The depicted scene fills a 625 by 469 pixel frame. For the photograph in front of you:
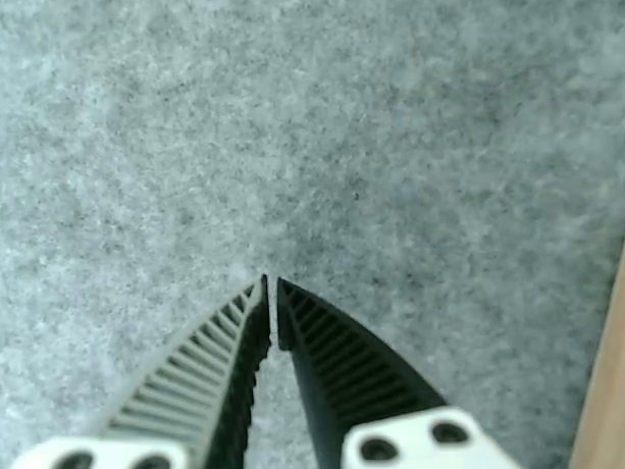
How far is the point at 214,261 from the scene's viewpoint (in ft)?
0.483

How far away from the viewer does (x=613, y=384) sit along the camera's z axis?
0.448ft

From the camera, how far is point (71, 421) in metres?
0.155

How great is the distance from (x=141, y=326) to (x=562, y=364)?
135mm

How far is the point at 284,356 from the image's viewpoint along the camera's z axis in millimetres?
148

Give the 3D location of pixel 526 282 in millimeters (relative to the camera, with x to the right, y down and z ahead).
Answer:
(66, 15, 142)

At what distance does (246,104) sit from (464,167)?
0.069m

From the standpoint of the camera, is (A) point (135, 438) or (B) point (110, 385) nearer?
(A) point (135, 438)

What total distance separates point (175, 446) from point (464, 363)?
10.1cm

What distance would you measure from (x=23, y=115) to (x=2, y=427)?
105 mm

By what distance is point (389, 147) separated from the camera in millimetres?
141

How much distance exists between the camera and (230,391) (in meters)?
0.088

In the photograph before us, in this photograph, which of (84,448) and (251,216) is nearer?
(84,448)

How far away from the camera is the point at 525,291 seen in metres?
0.142

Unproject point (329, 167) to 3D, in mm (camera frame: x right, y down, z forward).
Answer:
(5, -21, 142)

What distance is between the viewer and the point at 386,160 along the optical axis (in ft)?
0.463

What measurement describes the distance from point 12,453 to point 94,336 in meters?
0.052

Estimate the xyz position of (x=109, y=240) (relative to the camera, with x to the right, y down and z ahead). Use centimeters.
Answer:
(-6.5, 0.2, 14.9)

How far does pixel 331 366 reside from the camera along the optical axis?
95mm
